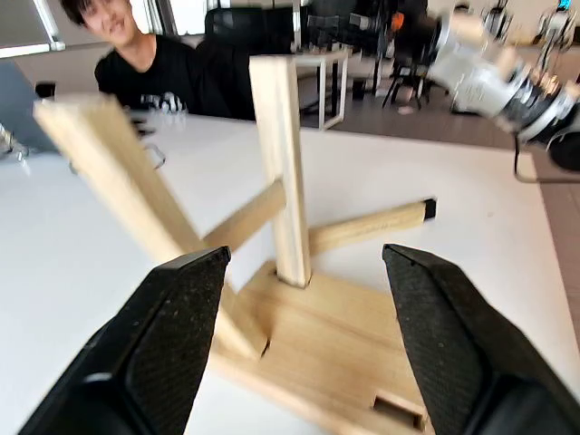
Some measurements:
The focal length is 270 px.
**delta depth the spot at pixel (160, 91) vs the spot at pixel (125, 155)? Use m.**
0.915 m

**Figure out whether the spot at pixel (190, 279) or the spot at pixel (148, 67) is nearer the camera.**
the spot at pixel (190, 279)

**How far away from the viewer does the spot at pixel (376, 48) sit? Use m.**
0.315 m

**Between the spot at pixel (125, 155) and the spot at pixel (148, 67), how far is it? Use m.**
1.158 m

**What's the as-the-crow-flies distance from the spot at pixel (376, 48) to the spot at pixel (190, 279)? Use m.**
0.350 m

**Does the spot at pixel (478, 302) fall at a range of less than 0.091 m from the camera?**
yes

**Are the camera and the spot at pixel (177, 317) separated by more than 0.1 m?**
no

